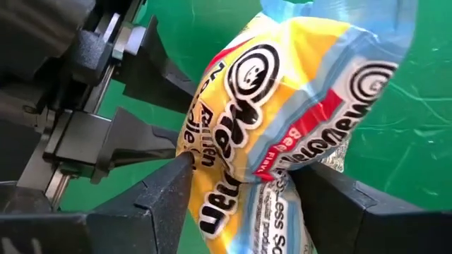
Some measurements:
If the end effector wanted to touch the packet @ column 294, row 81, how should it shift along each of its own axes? 1.0 centimetres right, 4.5 centimetres up and 2.8 centimetres back from the fingertips.
